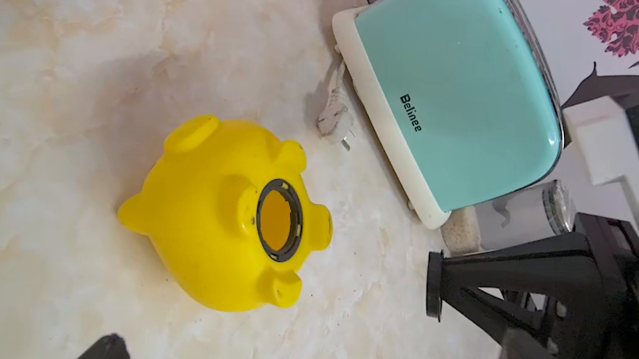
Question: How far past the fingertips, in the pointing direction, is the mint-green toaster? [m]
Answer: 0.371

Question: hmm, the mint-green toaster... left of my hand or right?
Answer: right

